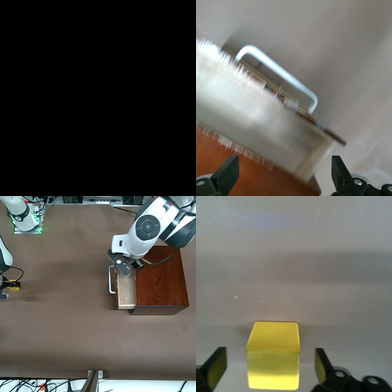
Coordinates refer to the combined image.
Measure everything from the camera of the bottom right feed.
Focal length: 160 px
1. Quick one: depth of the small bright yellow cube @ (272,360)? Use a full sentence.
Along the camera's viewing axis, the small bright yellow cube @ (272,360) is 5.5 in out.
